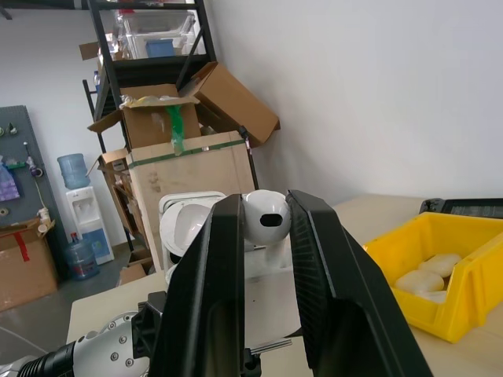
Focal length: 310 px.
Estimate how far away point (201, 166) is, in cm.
103.2
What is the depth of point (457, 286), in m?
0.30
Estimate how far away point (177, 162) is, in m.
1.00
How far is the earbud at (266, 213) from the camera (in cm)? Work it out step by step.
Real span ≈ 1.7 cm
Edges: (265, 190), (268, 245)
Span in pixels = √((268 - 265)² + (245 - 190)²) = 55 px
Depth = focal length × real span / span in pixels = 310 × 1.7 / 55 = 9.6 cm
